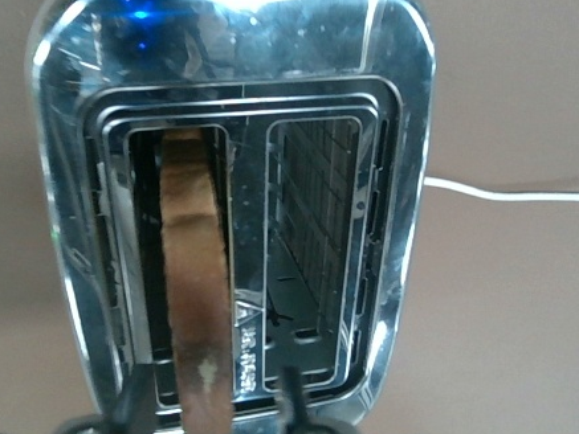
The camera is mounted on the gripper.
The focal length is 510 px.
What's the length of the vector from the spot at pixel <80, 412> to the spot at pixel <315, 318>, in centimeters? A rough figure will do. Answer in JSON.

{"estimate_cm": 30}

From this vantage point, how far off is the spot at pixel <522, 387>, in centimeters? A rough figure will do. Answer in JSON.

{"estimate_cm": 62}

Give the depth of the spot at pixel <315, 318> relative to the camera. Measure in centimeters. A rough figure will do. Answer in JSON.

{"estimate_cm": 30}

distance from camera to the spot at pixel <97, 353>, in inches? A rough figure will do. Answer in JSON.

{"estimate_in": 9}

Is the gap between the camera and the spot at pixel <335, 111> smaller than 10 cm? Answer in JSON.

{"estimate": false}

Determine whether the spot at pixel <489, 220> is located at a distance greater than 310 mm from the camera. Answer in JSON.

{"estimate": true}

